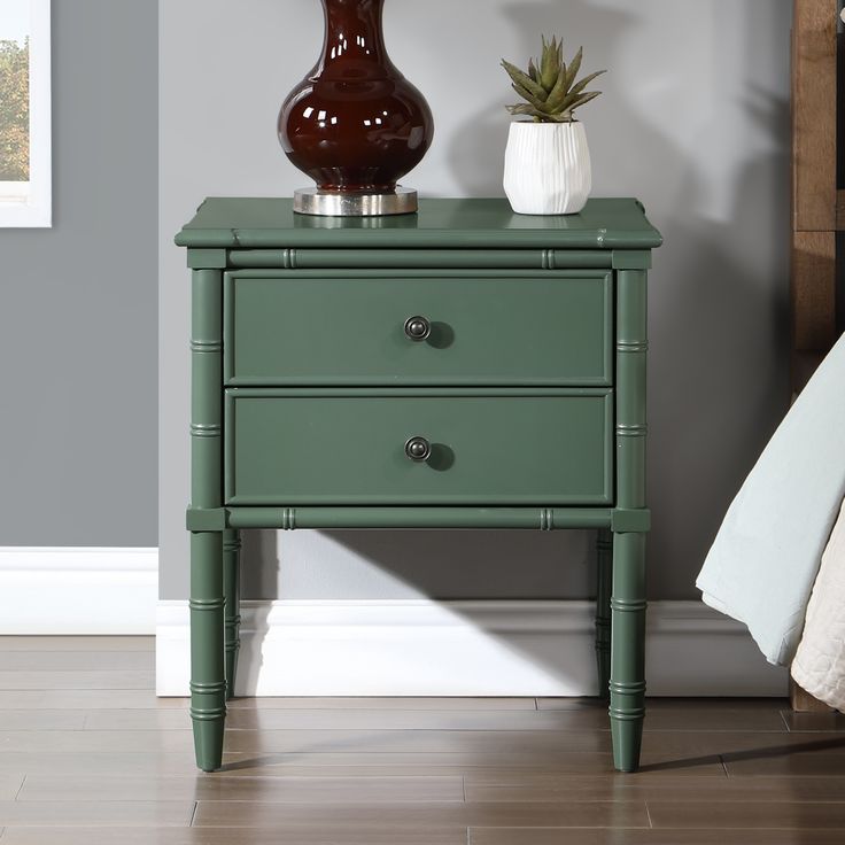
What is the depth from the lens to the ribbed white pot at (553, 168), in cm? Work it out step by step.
Edges: (547, 122), (547, 215)
Real size across the view ≈ 11.4 cm
Size in pixels = 215 - 122 = 93 px
Focal length ≈ 3020 px
Depth = focal length × real size / size in pixels = 3020 × 11.4 / 93 = 370.2 cm
